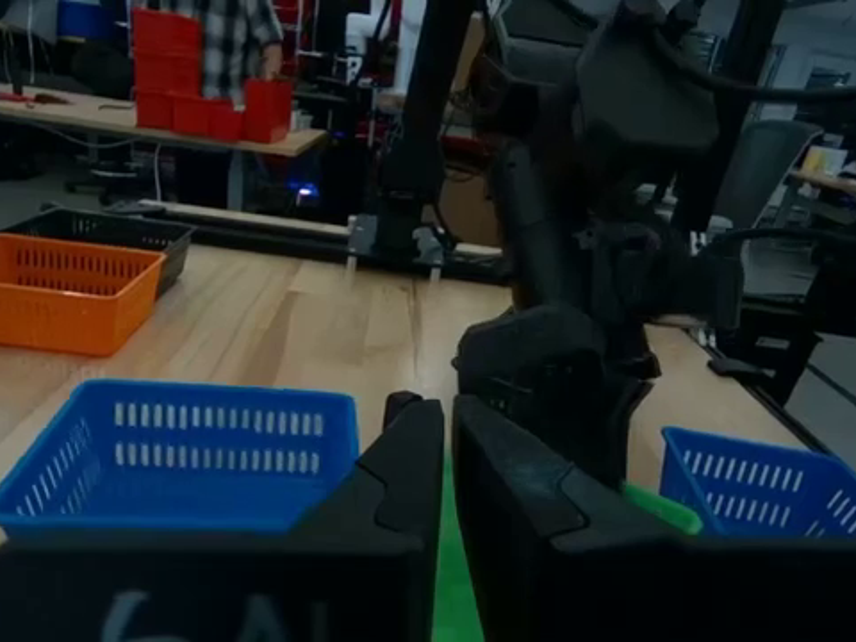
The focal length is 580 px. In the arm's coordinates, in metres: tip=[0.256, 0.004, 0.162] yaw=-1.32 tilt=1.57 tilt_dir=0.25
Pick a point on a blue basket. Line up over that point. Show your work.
Blue basket: pixel (764, 491)
Spot straight below the gripper: below the picture
Gap right in the picture: about 0.247 m
Gap up in the picture: about 0.215 m
Picture right, in the arm's axes = (cos(yaw), sin(yaw)) = (cos(-1.32), sin(-1.32)) = (0.248, -0.969)
Picture up, in the arm's axes = (-sin(yaw), cos(yaw)) = (0.969, 0.248)
Move = gap right * picture right + gap up * picture up = 0.247 * (0.248, -0.969) + 0.215 * (0.969, 0.248) = (0.270, -0.186) m
Goal = tip + move = (0.256, 0.004) + (0.270, -0.186) = (0.526, -0.182) m
Distance to move = sqrt(0.270^2 + (-0.186)^2) = 0.328 m
Lined up to begin with (within 0.02 m)? 0.328 >= 0.02, so no
